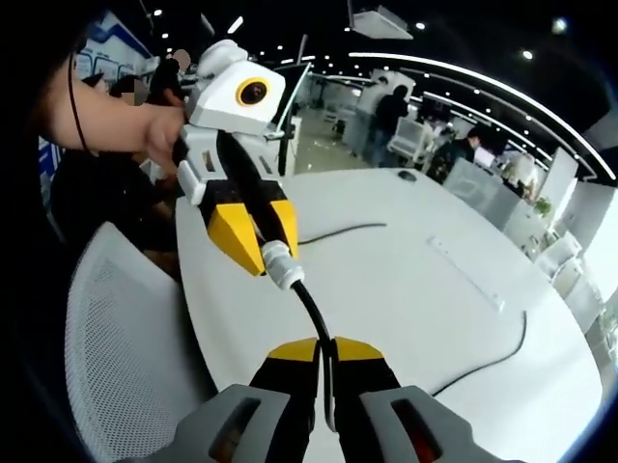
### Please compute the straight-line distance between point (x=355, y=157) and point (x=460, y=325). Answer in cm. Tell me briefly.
Approximately 361.8 centimeters.

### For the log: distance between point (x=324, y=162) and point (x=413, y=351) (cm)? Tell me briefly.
Just about 302.1 centimeters.

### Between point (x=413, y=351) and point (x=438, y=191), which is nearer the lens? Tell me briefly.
That's point (x=413, y=351).

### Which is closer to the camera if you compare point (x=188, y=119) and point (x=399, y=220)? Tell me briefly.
Point (x=188, y=119), I think.

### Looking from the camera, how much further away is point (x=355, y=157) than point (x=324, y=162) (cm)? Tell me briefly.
About 52.7 centimeters further away.

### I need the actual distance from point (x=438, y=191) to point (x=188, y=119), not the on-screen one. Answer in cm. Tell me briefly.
roughly 105.8 centimeters

